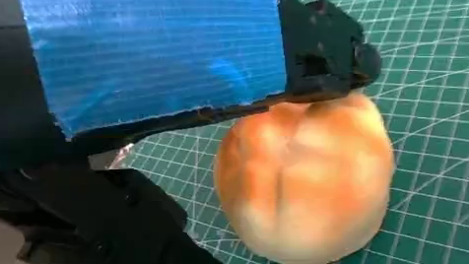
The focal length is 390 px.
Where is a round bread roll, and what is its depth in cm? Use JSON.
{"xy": [304, 180], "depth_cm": 12.7}
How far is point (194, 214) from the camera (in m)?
0.196
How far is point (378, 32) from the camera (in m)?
0.216
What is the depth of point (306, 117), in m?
0.134
